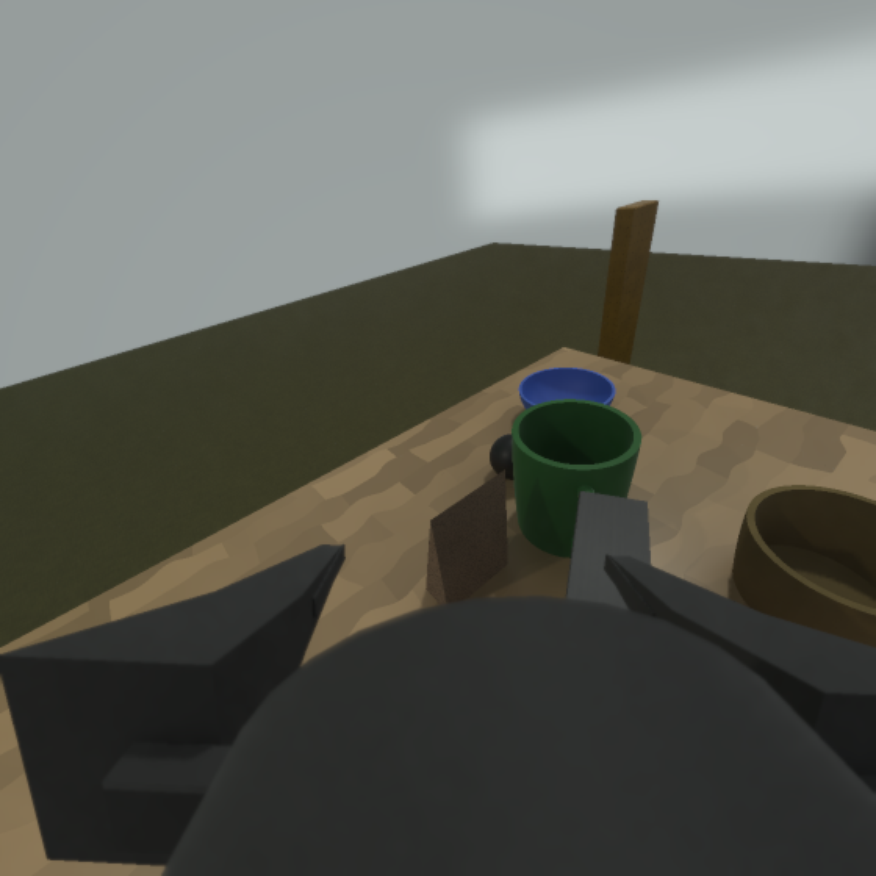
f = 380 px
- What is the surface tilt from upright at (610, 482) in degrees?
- 1 deg.
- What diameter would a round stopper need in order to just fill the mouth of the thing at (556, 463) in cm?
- 7.5 centimetres.
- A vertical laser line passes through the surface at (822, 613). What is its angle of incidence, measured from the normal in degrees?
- 85 deg.
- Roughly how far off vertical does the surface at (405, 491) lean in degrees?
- 90 deg.
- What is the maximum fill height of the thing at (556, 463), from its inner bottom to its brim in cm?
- 8.5 centimetres.
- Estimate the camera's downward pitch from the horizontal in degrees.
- 35 deg.
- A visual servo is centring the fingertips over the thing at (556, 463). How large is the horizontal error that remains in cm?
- 16.4 centimetres.
